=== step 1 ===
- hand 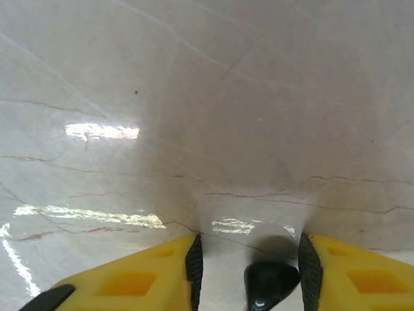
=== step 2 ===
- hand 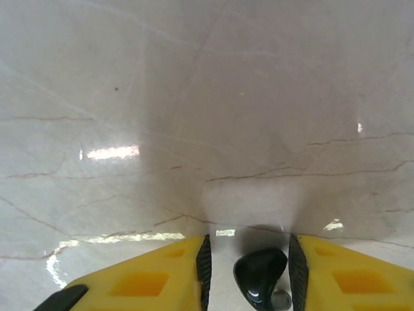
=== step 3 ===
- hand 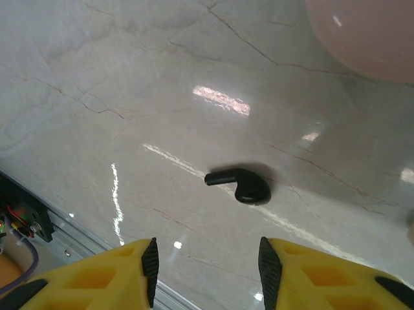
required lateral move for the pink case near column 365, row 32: right
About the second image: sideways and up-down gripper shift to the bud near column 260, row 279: right: 0.003m and down: 0.004m
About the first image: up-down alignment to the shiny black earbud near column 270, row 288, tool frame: down: 0.007m
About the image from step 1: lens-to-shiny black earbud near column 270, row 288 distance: 0.089m
